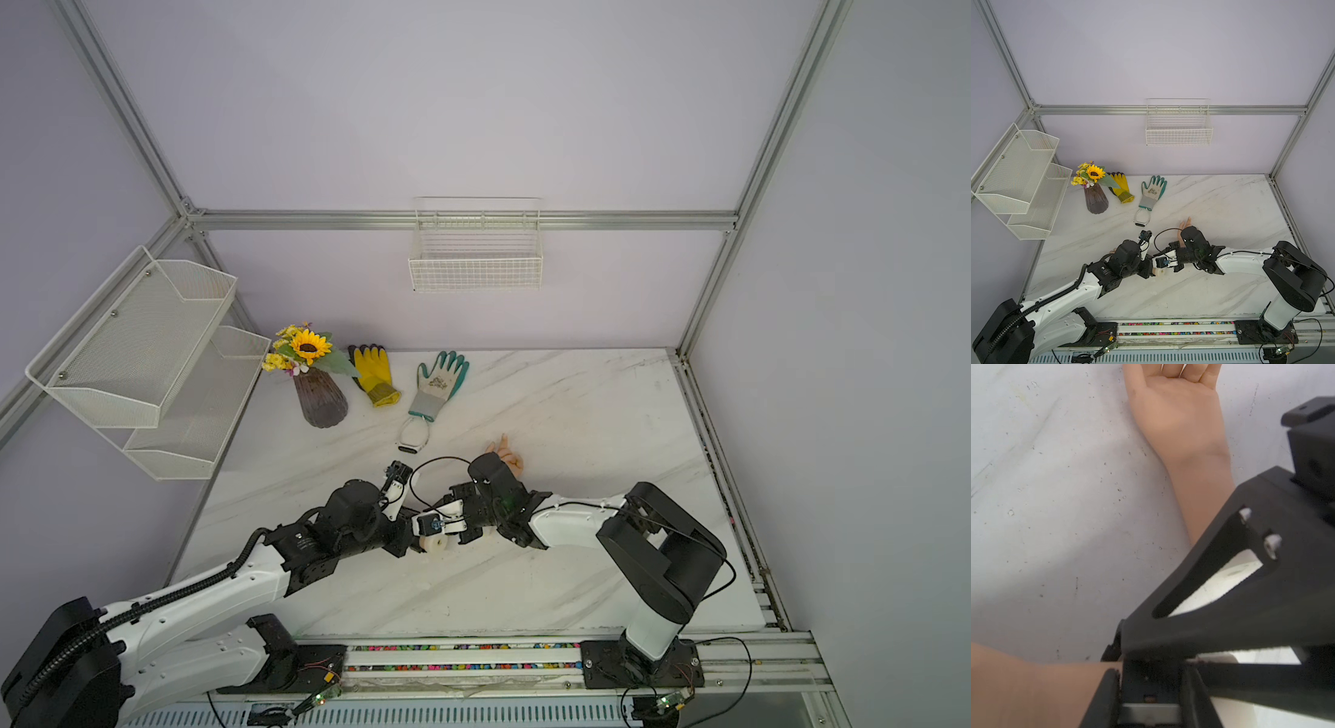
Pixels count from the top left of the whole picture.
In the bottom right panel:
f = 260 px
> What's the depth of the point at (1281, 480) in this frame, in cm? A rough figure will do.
10 cm.
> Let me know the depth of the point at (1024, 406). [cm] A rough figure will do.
21 cm.
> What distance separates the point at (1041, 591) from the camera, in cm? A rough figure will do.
18 cm.
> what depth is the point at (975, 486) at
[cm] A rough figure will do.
18 cm.
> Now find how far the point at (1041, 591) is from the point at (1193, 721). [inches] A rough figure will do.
5 in.
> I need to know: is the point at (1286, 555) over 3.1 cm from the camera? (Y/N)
Y.
